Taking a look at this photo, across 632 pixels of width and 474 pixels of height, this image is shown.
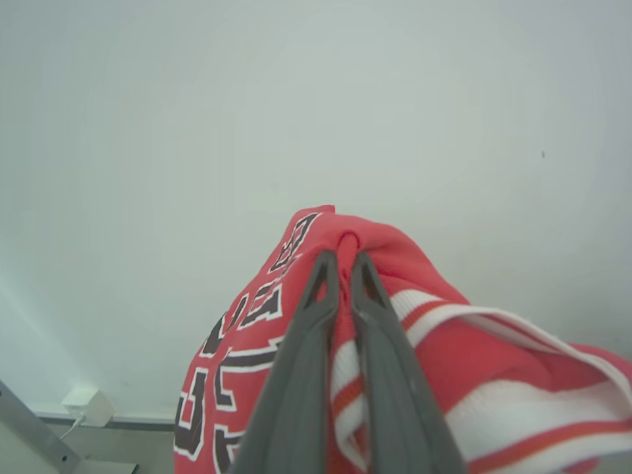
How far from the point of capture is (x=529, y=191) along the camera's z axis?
0.403 m

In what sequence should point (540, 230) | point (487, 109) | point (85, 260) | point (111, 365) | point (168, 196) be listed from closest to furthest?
point (487, 109), point (540, 230), point (168, 196), point (85, 260), point (111, 365)

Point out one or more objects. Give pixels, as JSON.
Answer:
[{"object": "metal strip", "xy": [20, 421]}, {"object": "garment", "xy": [468, 368]}]

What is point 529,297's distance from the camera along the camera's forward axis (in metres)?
0.467

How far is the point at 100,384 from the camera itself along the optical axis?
2.505 feet

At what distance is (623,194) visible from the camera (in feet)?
1.253

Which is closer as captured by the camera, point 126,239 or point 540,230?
point 540,230

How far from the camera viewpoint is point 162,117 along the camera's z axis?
44.9 cm

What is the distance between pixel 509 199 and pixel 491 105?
0.125 meters

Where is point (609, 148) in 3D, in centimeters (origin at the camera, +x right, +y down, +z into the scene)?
(35.8, -10.9, 36.4)

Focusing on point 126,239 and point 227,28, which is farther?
point 126,239

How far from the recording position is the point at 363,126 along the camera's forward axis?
40.8 centimetres

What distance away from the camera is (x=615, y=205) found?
0.389m

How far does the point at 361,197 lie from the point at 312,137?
104mm

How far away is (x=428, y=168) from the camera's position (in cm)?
41.5

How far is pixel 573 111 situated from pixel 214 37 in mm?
435

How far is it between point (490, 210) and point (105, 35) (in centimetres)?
55.2

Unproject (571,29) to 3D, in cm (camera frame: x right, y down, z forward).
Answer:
(27.4, -22.4, 32.4)
